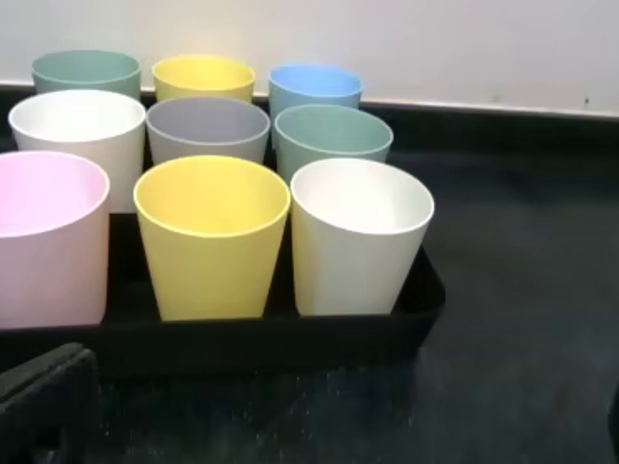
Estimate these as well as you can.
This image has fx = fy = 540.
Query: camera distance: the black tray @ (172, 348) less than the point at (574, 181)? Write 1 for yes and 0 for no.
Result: 1
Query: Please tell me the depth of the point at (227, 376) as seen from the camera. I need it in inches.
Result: About 11.1 in
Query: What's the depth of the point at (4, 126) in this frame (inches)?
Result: About 18.1 in
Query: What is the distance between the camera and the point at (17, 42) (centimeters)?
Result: About 43.5 cm
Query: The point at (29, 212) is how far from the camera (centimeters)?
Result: About 27.7 cm
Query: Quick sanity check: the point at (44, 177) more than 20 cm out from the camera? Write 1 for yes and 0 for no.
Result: 1
